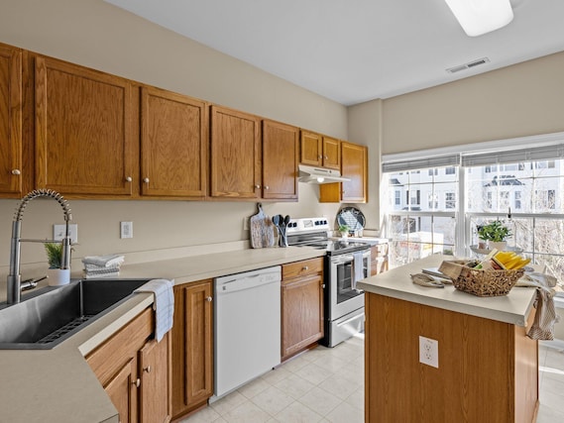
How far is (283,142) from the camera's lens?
2894mm

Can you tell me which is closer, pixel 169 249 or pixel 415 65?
pixel 169 249

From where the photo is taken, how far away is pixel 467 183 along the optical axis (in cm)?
351

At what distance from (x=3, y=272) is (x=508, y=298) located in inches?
101

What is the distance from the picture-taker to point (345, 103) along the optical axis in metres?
4.22

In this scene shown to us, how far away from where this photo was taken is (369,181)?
4.12m

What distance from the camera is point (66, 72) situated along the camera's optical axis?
1.59 m

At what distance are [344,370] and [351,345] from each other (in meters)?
0.49

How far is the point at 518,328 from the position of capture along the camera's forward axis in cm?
129

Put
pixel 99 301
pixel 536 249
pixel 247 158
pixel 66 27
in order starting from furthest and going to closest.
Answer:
pixel 536 249, pixel 247 158, pixel 66 27, pixel 99 301

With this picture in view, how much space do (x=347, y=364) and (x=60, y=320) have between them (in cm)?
213

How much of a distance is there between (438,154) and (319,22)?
2.16 metres

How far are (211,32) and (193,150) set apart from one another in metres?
1.05

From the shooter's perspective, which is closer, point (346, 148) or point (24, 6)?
point (24, 6)

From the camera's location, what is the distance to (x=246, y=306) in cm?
212

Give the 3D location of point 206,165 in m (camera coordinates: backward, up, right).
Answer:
(-2.26, 0.34, -0.57)

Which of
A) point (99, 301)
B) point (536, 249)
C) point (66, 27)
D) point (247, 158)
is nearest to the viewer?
point (99, 301)

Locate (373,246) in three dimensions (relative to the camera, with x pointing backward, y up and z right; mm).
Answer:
(-3508, -397, 1039)

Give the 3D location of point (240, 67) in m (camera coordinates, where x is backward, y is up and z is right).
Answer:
(-2.93, 1.40, -0.41)

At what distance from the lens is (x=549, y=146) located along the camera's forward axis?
9.78 feet

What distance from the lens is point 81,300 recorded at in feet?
5.19

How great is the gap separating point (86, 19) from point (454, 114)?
3.61m

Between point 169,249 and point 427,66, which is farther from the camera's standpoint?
point 427,66
